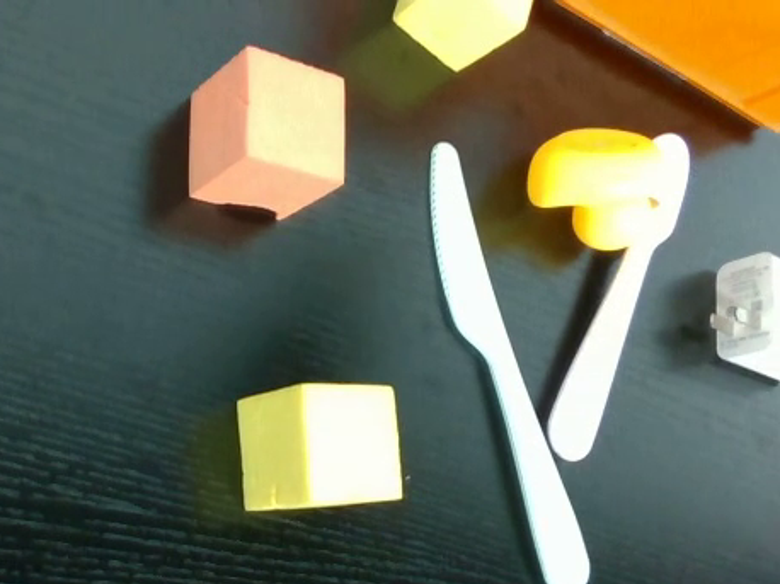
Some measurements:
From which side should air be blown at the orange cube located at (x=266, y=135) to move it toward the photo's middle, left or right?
left
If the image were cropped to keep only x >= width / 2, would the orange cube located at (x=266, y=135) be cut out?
yes
